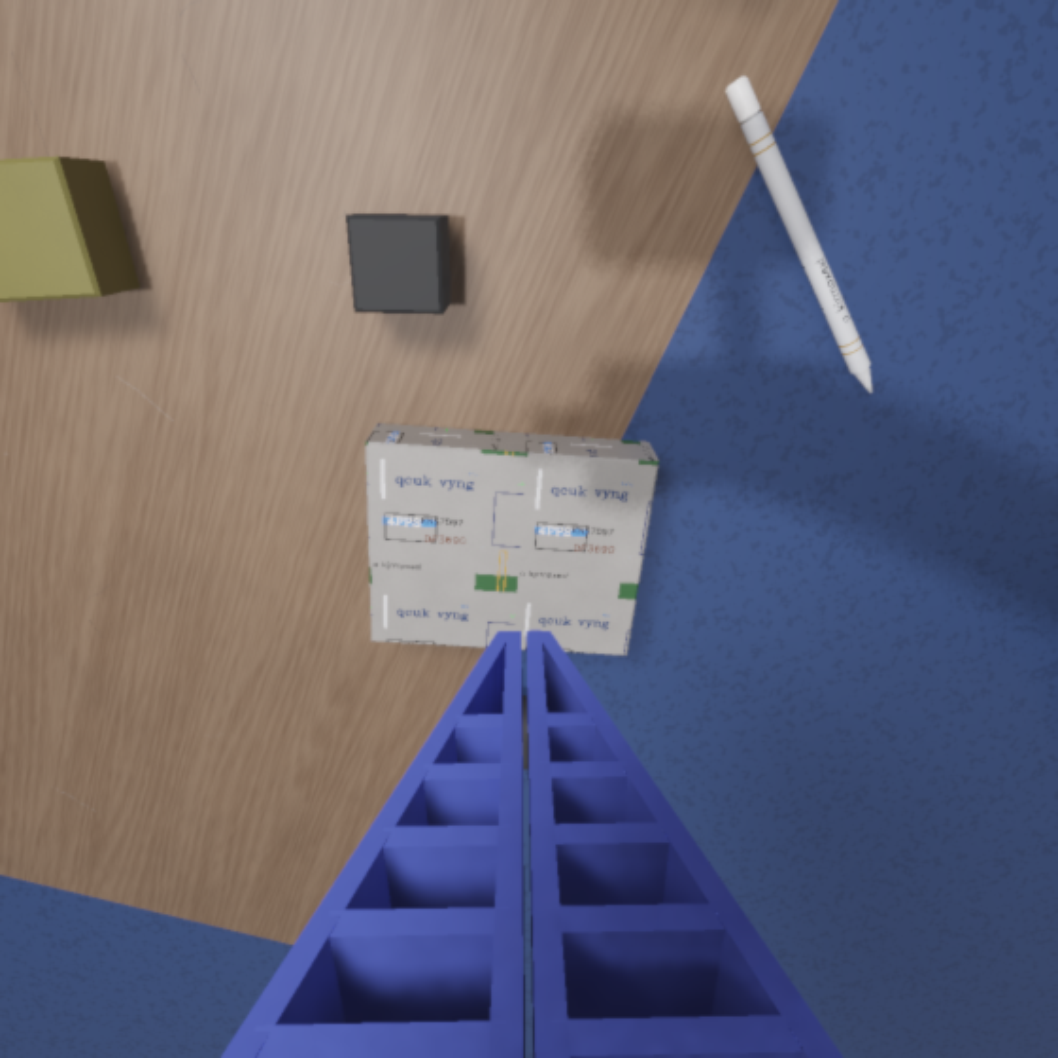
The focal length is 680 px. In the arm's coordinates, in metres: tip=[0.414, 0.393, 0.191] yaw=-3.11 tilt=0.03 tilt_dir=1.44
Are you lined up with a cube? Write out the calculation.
Cube: at (399, 263)
Spot straight below the gripper: (522, 396)
Gap right in the picture ~ -0.037 m
Gap up in the picture ~ 0.051 m
Picture right, in the arm's axes = (cos(yaw), sin(yaw)) = (cos(-3.11), sin(-3.11)) = (-1.000, -0.032)
Picture up, in the arm's axes = (-sin(yaw), cos(yaw)) = (0.032, -1.000)
Move = gap right * picture right + gap up * picture up = -0.037 * (-1.000, -0.032) + 0.051 * (0.032, -1.000) = (0.039, -0.050) m
Target = tip + move = (0.414, 0.393) + (0.039, -0.050) = (0.453, 0.343) m
Distance to move = sqrt(0.039**2 + (-0.050)**2) = 0.063 m
Lined up (within 0.02 m)? 0.063 >= 0.02, so no
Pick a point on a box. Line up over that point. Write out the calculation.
Box: at (505, 535)
Spot straight below the gripper: (522, 396)
Gap right in the picture ~ -0.007 m
Gap up in the picture ~ -0.047 m
Picture right, in the arm's axes = (cos(yaw), sin(yaw)) = (cos(-3.11), sin(-3.11)) = (-1.000, -0.032)
Picture up, in the arm's axes = (-sin(yaw), cos(yaw)) = (0.032, -1.000)
Move = gap right * picture right + gap up * picture up = -0.007 * (-1.000, -0.032) + (-0.047) * (0.032, -1.000) = (0.005, 0.047) m
Target = tip + move = (0.414, 0.393) + (0.005, 0.047) = (0.419, 0.440) m
Distance to move = sqrt(0.005**2 + 0.047**2) = 0.047 m
Already lined up (within 0.02 m)? 0.047 >= 0.02, so no
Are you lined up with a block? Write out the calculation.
Block: at (61, 231)
Spot straight below the gripper: (522, 396)
Gap right in the picture ~ -0.142 m
Gap up in the picture ~ 0.062 m
Picture right, in the arm's axes = (cos(yaw), sin(yaw)) = (cos(-3.11), sin(-3.11)) = (-1.000, -0.032)
Picture up, in the arm's axes = (-sin(yaw), cos(yaw)) = (0.032, -1.000)
Move = gap right * picture right + gap up * picture up = -0.142 * (-1.000, -0.032) + 0.062 * (0.032, -1.000) = (0.144, -0.057) m
Target = tip + move = (0.414, 0.393) + (0.144, -0.057) = (0.558, 0.336) m
Distance to move = sqrt(0.144**2 + (-0.057)**2) = 0.155 m
Lined up (within 0.02 m)? 0.155 >= 0.02, so no
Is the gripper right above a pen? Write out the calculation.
Pen: at (798, 227)
Spot straight below the gripper: (522, 396)
Gap right in the picture ~ 0.095 m
Gap up in the picture ~ 0.059 m
Picture right, in the arm's axes = (cos(yaw), sin(yaw)) = (cos(-3.11), sin(-3.11)) = (-1.000, -0.032)
Picture up, in the arm's axes = (-sin(yaw), cos(yaw)) = (0.032, -1.000)
Move = gap right * picture right + gap up * picture up = 0.095 * (-1.000, -0.032) + 0.059 * (0.032, -1.000) = (-0.093, -0.062) m
Target = tip + move = (0.414, 0.393) + (-0.093, -0.062) = (0.321, 0.331) m
Distance to move = sqrt((-0.093)**2 + (-0.062)**2) = 0.112 m
Lined up (within 0.02 m)? 0.112 >= 0.02, so no
